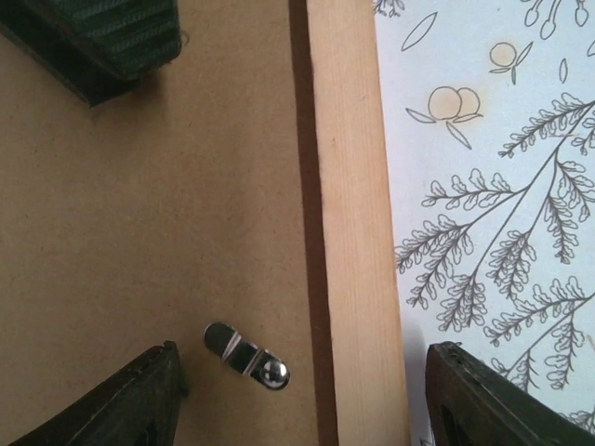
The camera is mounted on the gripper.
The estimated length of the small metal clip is 0.023 m.
